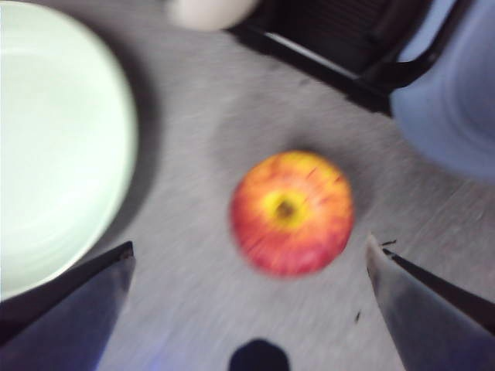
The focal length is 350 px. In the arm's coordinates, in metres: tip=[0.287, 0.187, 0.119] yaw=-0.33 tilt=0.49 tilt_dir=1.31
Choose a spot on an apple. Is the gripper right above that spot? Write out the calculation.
Apple: at (292, 214)
Spot straight below the gripper: (256, 244)
Gap right in the picture ≈ 0.020 m
Gap up in the picture ≈ 0.016 m
Picture right, in the arm's axes = (cos(yaw), sin(yaw)) = (cos(-0.33), sin(-0.33)) = (0.946, -0.324)
Picture up, in the arm's axes = (-sin(yaw), cos(yaw)) = (0.324, 0.946)
Move = gap right * picture right + gap up * picture up = 0.020 * (0.946, -0.324) + 0.016 * (0.324, 0.946) = (0.024, 0.009) m
Goal = tip + move = (0.287, 0.187) + (0.024, 0.009) = (0.311, 0.196) m
Length of the move = sqrt(0.024^2 + 0.009^2) = 0.026 m
Lined up (within 0.02 m)? 0.026 >= 0.02, so no
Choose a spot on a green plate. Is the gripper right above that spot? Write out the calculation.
Green plate: at (69, 133)
Spot straight below the gripper: (256, 244)
Gap right in the picture ≈ -0.133 m
Gap up in the picture ≈ 0.074 m
Picture right, in the arm's axes = (cos(yaw), sin(yaw)) = (cos(-0.33), sin(-0.33)) = (0.946, -0.324)
Picture up, in the arm's axes = (-sin(yaw), cos(yaw)) = (0.324, 0.946)
Move = gap right * picture right + gap up * picture up = -0.133 * (0.946, -0.324) + 0.074 * (0.324, 0.946) = (-0.102, 0.113) m
Goal = tip + move = (0.287, 0.187) + (-0.102, 0.113) = (0.185, 0.300) m
Length of the move = sqrt((-0.102)^2 + 0.113^2) = 0.152 m
Lined up (within 0.02 m)? 0.152 >= 0.02, so no
